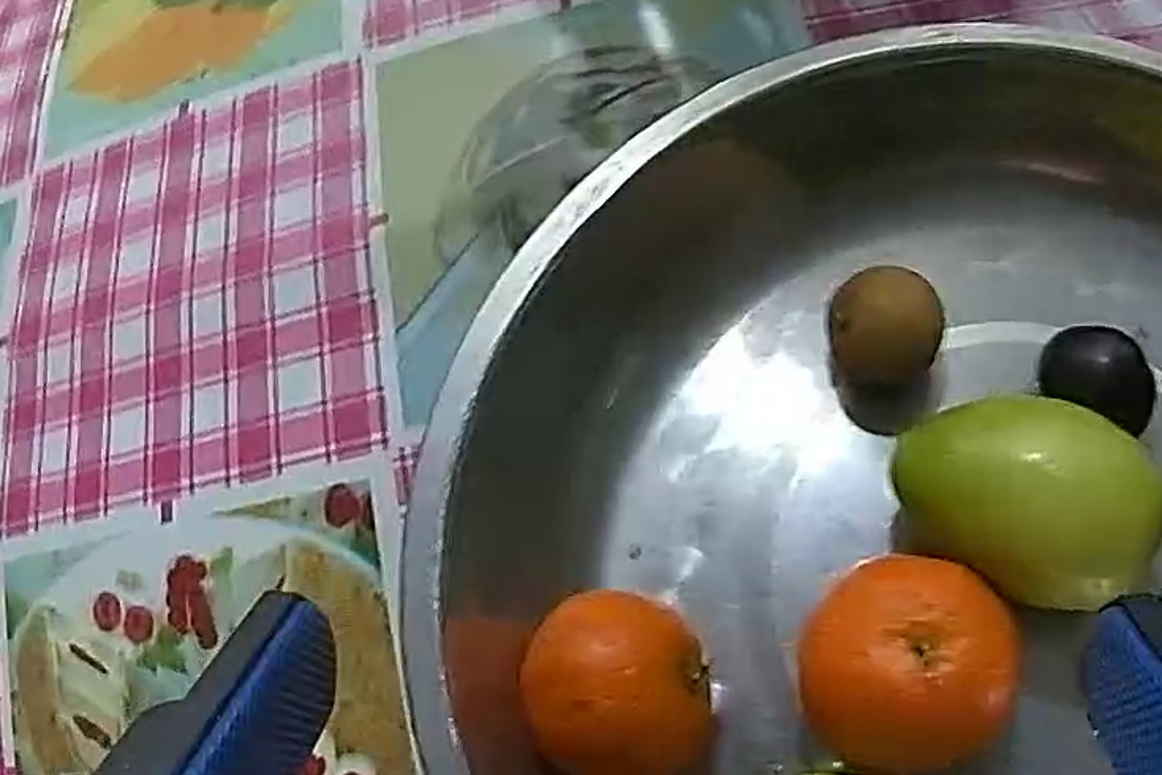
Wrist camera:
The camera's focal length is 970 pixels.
<question>If the photo were rotated 360 degrees, which side would the brown kiwi end up on, left or right?</question>
<answer>right</answer>
<question>Suppose a toy car drives from the brown kiwi straight to the photo's right side. Does it have to cross the middle of the photo?</question>
<answer>no</answer>
